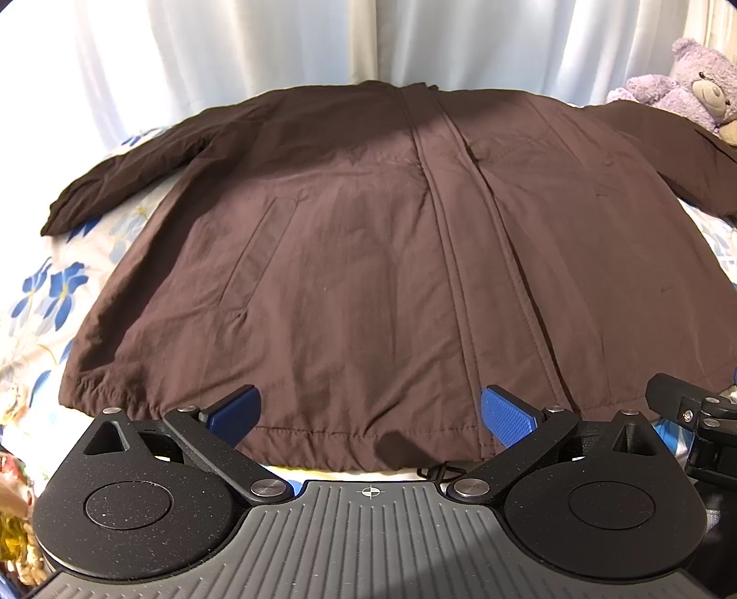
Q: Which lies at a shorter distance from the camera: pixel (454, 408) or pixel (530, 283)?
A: Pixel (454, 408)
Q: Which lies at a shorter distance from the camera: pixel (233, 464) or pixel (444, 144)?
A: Pixel (233, 464)
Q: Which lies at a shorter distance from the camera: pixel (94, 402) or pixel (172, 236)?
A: Pixel (94, 402)
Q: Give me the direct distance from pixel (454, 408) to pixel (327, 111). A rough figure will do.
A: About 445 mm
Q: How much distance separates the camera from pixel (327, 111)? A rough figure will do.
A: About 450 mm
